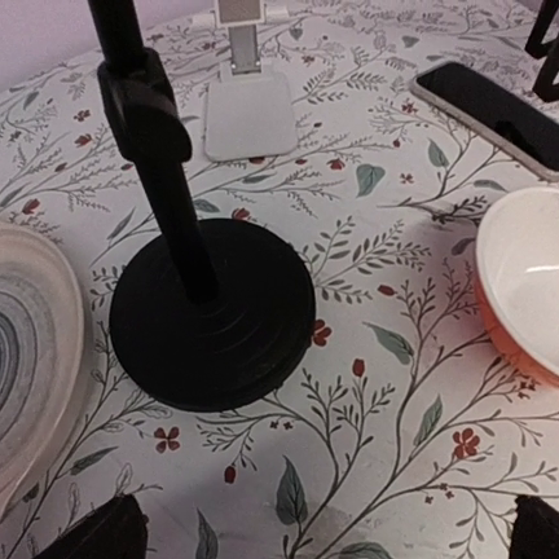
Your fingertips get to the white stand located at column 249, row 110 if you move the hand 60 mm left, 87 mm up and 286 mm forward.
In its own frame, the gripper should go toward the phone located at column 471, row 97 by 124 mm right and 103 mm up.
The depth of the black pole stand located at column 212, row 309 is 213 mm.
With respect to the gripper tips, the lateral displacement of the black pole stand located at column 212, row 309 is 56 mm left.
The along-axis distance from the fingertips to the phone located at column 471, row 97 works out to 316 mm.
